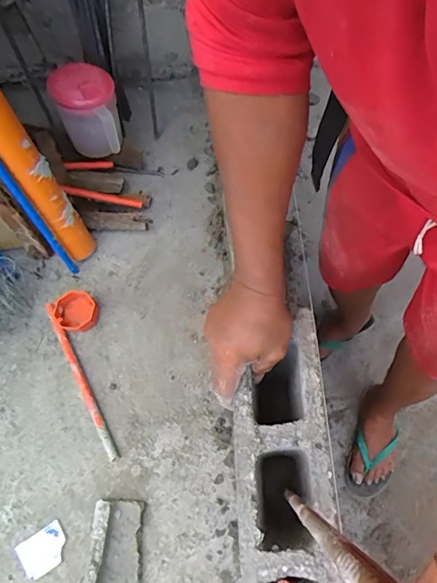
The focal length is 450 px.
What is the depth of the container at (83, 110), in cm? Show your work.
Edges: (68, 63), (112, 155)
Real size ≈ 28.1 cm
Apparent size = √((112 - 68)² + (155 - 63)²) = 102 px
Distance = focal length · real size / apparent size = 450 · 28.1 / 102 = 124.0 cm
